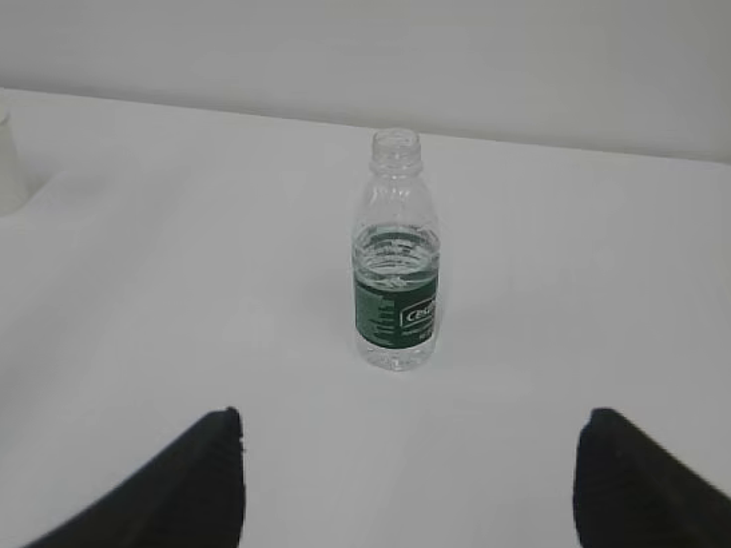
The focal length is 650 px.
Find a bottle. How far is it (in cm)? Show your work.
Pixel: (397, 241)
Opposite edges: (353, 249), (439, 249)
Span in pixels = 439 - 353 = 86 px
Actual span ~ 5.7 cm
Distance from the camera = focal length * actual span / span in pixels = 650 * 5.7 / 86 = 43.1 cm
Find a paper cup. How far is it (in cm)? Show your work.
Pixel: (4, 186)
Opposite edges: (6, 107), (6, 214)
Span in pixels = 214 - 107 = 107 px
Actual span ~ 9.7 cm
Distance from the camera = focal length * actual span / span in pixels = 650 * 9.7 / 107 = 58.9 cm
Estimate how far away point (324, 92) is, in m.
0.766
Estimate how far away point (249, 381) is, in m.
0.474
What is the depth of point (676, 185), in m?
0.685
